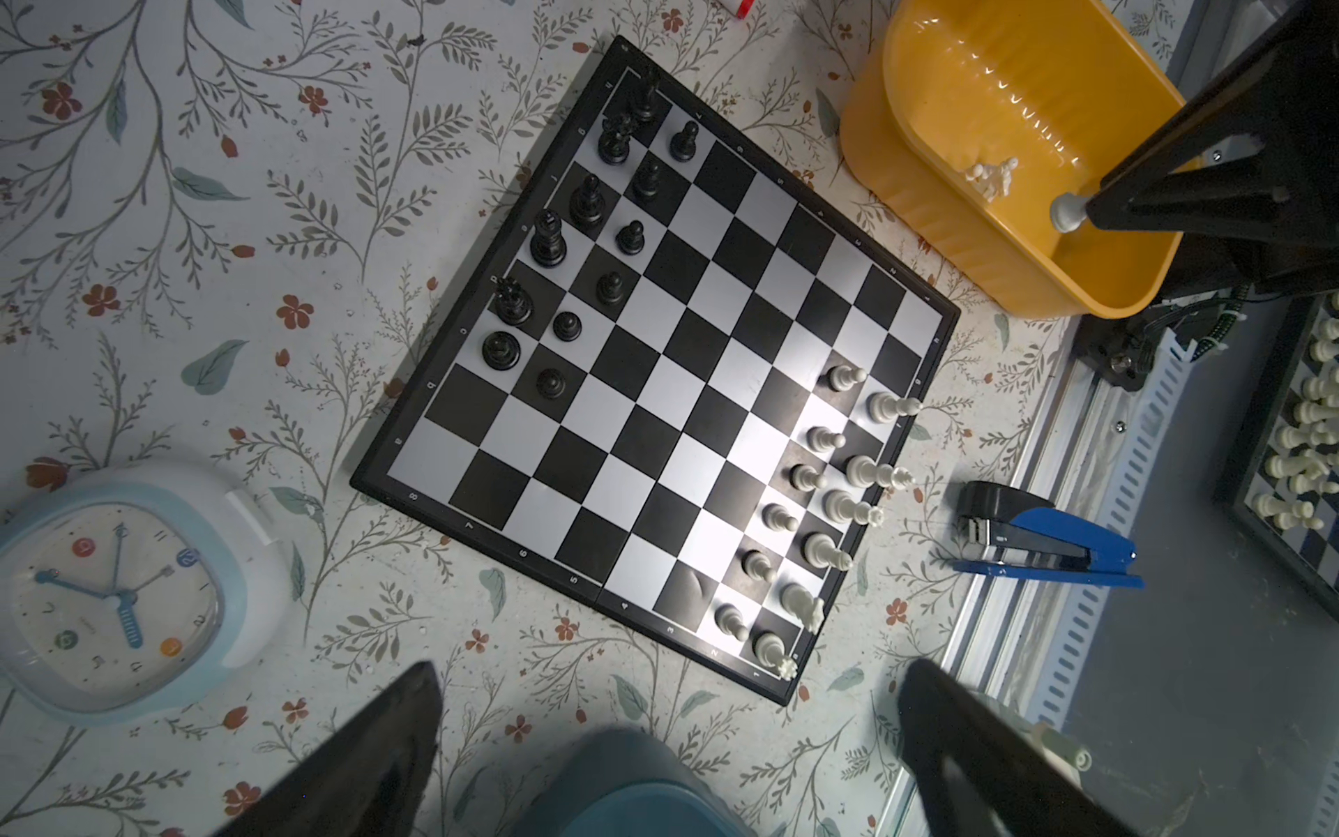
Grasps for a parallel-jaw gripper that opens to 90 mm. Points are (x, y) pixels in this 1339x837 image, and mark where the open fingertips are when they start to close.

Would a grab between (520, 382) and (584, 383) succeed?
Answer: Yes

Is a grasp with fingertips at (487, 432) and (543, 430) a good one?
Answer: No

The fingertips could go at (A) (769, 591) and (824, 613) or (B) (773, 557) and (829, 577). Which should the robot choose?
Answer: A

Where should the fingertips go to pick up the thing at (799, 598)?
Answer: [[764, 589], [829, 617]]

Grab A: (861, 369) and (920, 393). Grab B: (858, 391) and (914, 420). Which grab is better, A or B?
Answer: B

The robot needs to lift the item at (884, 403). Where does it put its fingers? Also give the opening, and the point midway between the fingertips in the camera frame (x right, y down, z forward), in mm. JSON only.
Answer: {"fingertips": [[855, 396], [915, 418]], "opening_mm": 48, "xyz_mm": [142, -7, 309]}

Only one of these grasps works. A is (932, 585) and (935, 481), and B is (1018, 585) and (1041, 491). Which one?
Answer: B

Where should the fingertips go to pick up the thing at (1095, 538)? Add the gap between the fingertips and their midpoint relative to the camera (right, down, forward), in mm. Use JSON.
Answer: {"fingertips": [[1031, 587], [1040, 485]], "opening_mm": 73, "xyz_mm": [279, 83, 357]}

